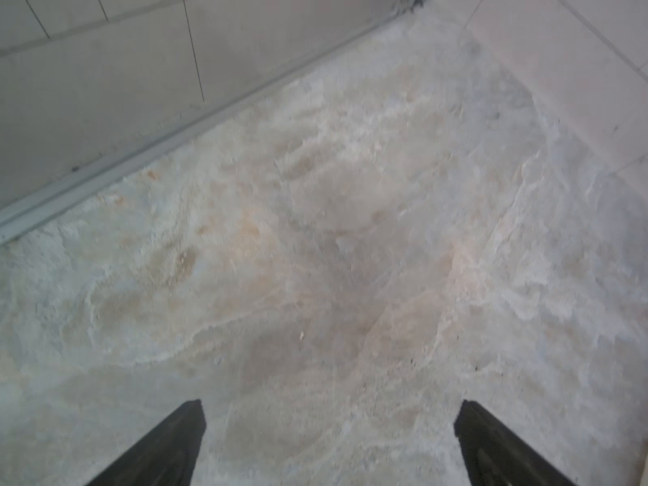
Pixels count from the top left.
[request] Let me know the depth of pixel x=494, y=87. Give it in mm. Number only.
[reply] 327
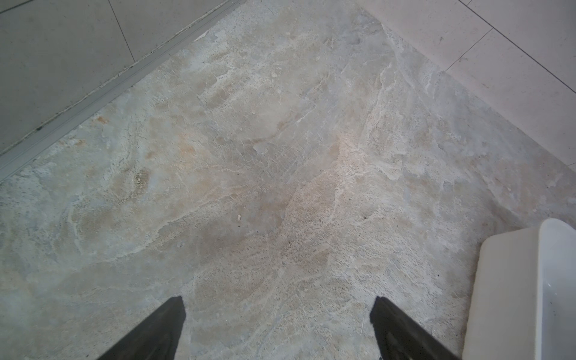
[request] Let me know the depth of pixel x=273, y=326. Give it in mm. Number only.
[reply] 169
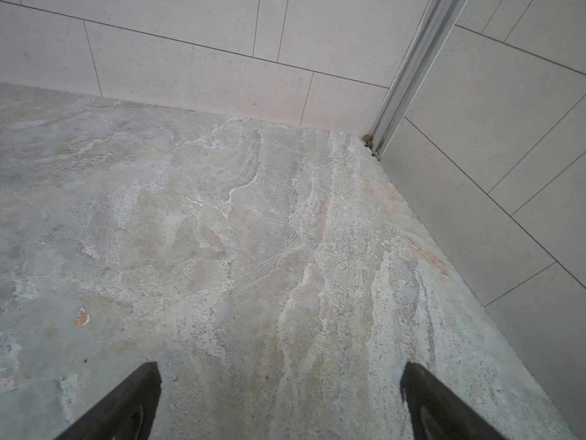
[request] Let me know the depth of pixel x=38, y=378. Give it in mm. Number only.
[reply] 125
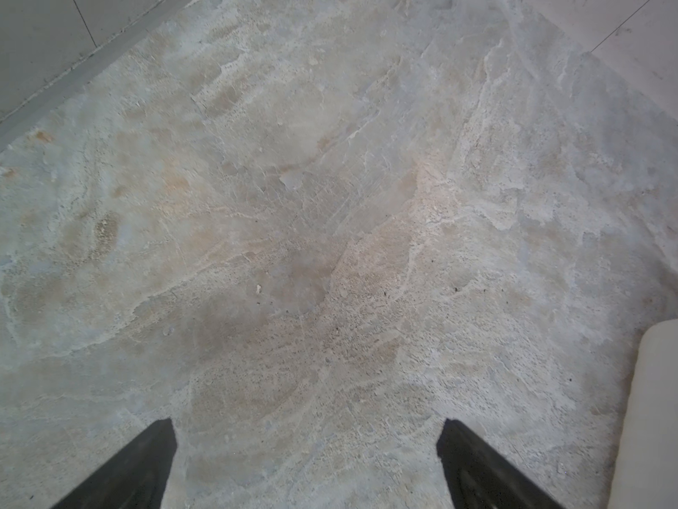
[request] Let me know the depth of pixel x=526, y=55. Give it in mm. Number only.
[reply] 311
